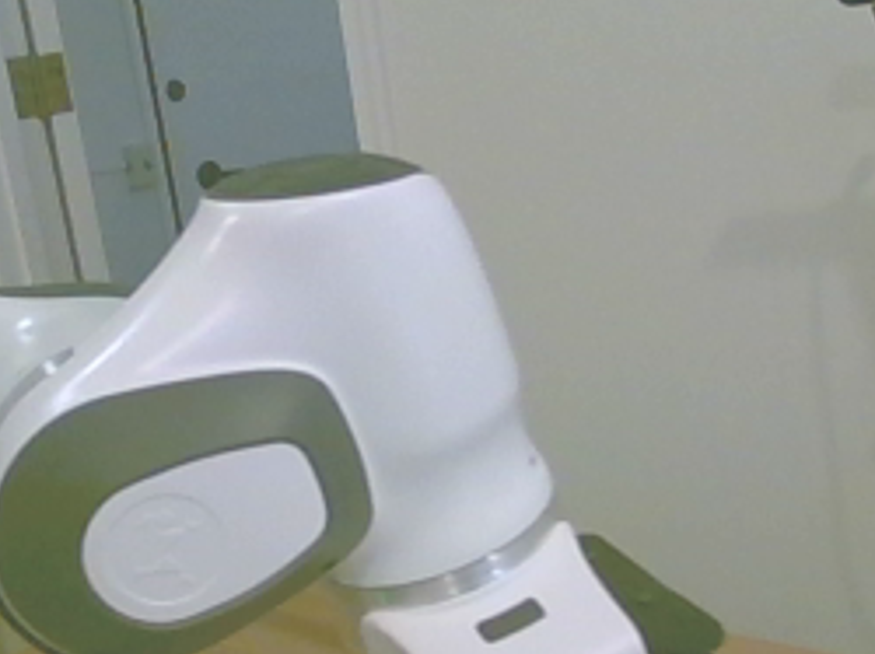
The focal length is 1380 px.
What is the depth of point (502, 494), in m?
0.448
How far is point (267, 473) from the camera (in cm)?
39.6
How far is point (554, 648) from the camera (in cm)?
42.7
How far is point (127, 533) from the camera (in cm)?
38.7
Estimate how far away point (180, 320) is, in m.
0.407
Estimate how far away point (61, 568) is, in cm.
38.8
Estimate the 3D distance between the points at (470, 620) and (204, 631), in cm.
8.8
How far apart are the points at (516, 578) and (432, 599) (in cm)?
2.8
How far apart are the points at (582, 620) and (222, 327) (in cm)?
14.5
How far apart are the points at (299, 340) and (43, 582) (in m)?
0.100
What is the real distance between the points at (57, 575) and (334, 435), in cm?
8.7
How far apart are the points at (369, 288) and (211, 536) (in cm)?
8.6
